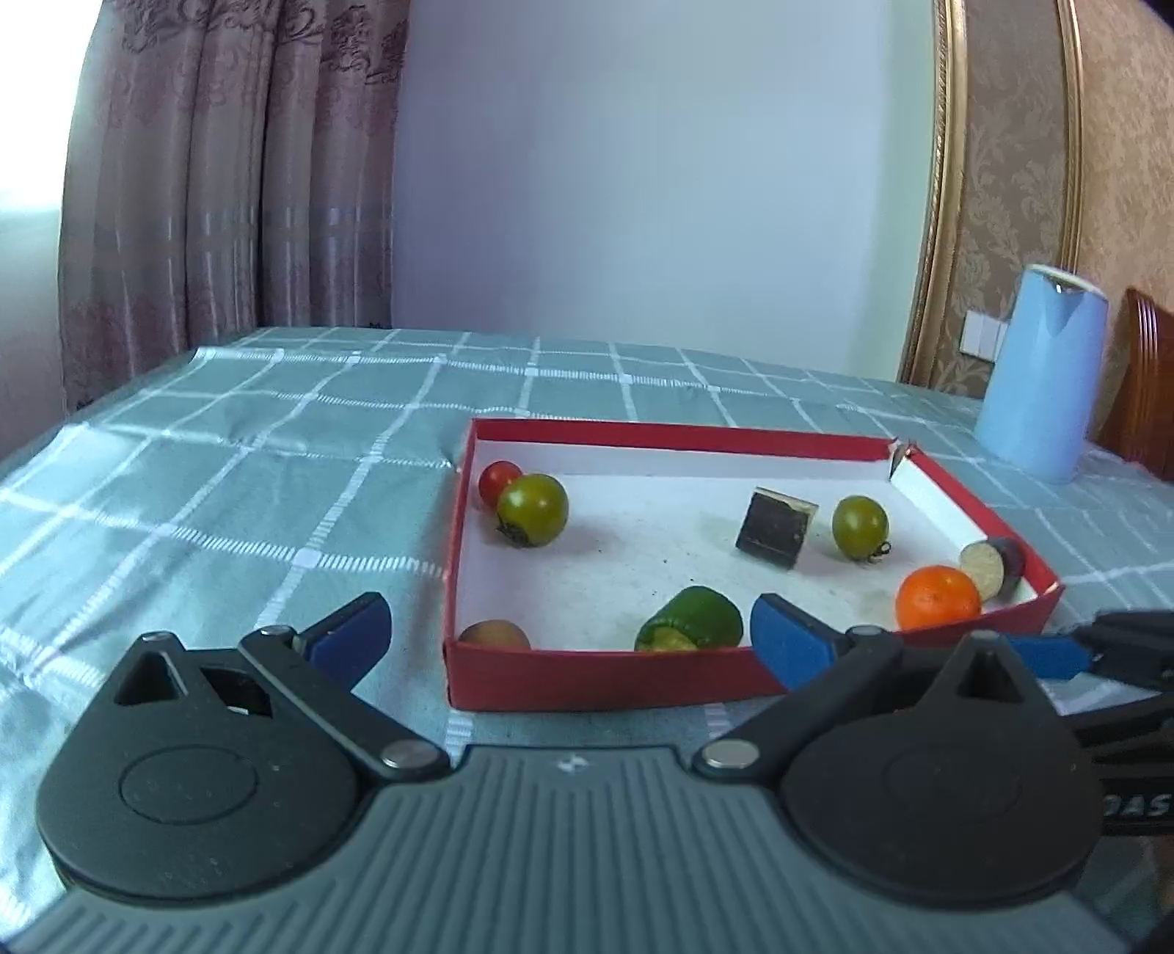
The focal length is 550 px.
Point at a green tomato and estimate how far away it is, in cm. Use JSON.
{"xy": [532, 505], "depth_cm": 26.3}
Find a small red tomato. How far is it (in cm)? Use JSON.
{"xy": [499, 475], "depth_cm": 29.4}
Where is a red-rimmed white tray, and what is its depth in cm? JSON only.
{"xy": [658, 494], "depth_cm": 33.5}
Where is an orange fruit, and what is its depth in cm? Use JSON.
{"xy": [935, 594], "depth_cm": 21.1}
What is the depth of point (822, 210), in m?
1.021
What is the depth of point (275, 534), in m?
0.256
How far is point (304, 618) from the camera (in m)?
0.206
